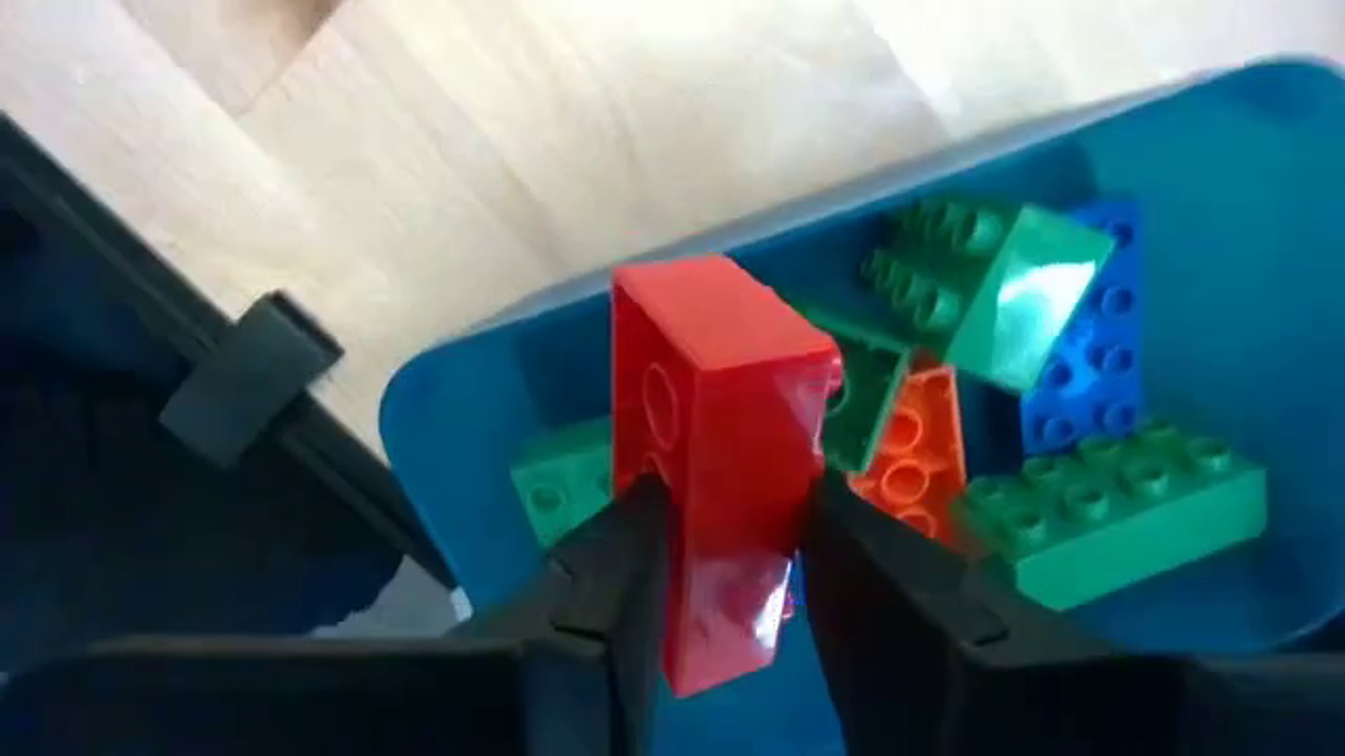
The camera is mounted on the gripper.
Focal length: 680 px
**Question:** The green block near (1119, 511) — how long is it (mm)? Number only.
**Answer:** 62

**Question:** Width across the green block near (1119, 511), please. Answer in mm. Number only.
**Answer:** 36

